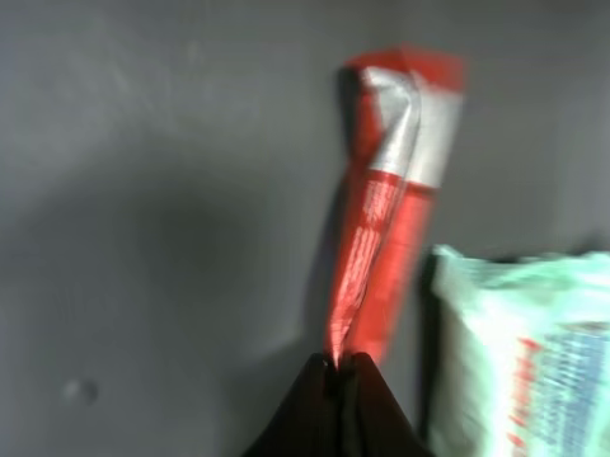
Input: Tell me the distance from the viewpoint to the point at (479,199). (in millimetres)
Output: 114 mm.
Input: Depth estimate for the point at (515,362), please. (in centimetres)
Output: 10.0 cm.
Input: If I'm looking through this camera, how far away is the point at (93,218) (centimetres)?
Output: 8.9 cm.
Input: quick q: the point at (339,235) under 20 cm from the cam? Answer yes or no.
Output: Yes.
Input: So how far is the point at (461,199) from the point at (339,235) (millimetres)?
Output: 37 mm.
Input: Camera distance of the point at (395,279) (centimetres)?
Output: 10.1 cm.
